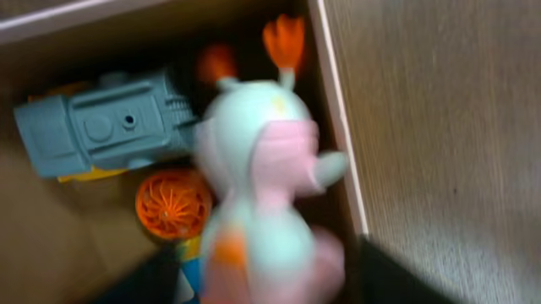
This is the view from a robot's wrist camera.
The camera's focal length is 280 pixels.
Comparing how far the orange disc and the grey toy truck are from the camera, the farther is the orange disc.
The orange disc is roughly 53 mm across.
